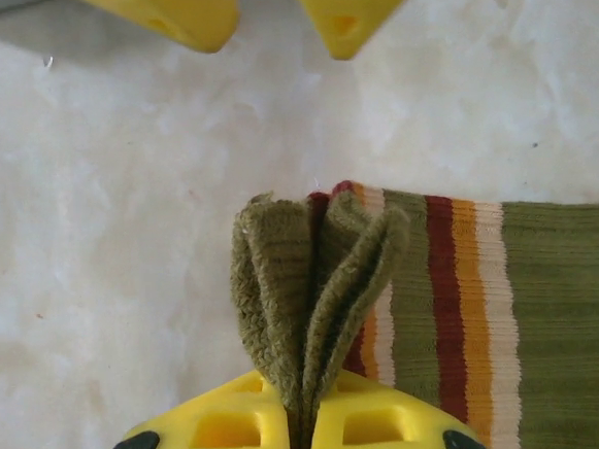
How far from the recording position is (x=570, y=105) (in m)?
0.16

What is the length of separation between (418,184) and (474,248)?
0.097ft

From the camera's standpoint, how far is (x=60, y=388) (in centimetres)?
12.5

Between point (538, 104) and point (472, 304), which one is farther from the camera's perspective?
point (538, 104)

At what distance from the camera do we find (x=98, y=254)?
0.13 meters

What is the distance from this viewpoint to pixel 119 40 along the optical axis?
0.14 metres

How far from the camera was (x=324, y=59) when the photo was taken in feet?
0.50

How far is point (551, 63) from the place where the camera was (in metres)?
0.16

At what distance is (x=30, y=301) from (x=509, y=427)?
16.0 cm

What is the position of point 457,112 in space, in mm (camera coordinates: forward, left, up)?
(154, -59, 42)

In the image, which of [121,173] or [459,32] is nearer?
[121,173]

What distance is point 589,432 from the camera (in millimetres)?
130

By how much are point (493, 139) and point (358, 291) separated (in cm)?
10.9

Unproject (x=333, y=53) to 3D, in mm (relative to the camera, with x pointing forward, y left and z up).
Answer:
(77, -6, 32)

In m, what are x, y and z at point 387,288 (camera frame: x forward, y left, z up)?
(0.127, -0.027, -0.020)

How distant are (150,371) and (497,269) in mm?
120

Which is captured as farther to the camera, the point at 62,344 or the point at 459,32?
the point at 459,32

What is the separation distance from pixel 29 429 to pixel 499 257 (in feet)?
0.53

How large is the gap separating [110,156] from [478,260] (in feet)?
0.43

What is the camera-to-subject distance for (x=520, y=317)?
13.5 cm

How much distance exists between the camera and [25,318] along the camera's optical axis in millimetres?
126
